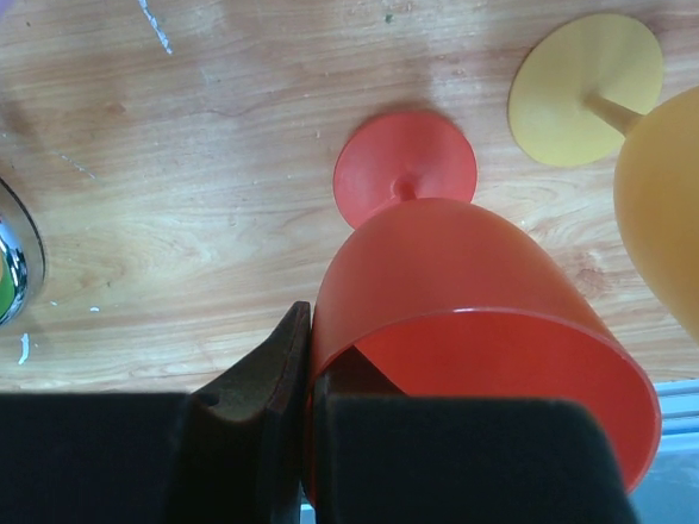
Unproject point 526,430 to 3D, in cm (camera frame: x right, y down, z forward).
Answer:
(1.3, 1.2, 3.3)

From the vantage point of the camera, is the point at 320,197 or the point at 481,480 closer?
the point at 481,480

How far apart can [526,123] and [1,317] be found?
32.8 cm

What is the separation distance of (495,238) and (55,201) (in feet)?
0.825

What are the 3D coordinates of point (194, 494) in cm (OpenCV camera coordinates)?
(-1.2, 1.9, 3.7)

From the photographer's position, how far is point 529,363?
0.141 meters

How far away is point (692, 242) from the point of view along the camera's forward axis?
0.119 meters

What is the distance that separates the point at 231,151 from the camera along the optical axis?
0.804 feet

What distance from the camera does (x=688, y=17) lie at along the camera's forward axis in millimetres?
216

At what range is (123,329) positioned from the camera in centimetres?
31.2

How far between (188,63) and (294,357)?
18.0 centimetres

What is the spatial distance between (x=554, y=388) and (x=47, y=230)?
0.278 metres

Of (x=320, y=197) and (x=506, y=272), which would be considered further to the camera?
(x=320, y=197)

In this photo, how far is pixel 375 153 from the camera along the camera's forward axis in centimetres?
23.5

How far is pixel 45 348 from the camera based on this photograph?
32.0cm

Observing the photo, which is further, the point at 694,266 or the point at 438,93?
the point at 438,93

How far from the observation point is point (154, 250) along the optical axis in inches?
10.93

